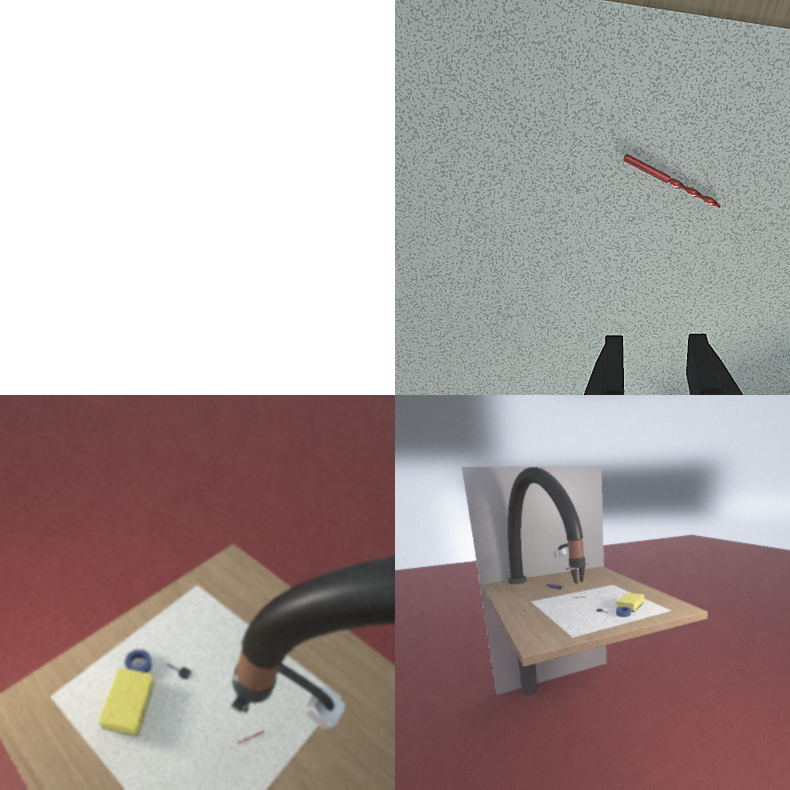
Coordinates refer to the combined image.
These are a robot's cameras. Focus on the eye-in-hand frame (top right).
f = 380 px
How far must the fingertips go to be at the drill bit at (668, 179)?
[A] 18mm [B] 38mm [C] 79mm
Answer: C
